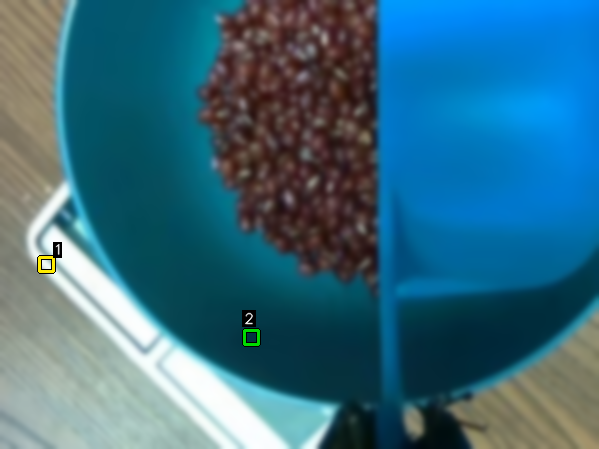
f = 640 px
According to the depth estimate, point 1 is 29.7 cm from the camera.
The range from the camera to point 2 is 20.4 cm.
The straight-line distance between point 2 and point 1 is 13.2 cm.
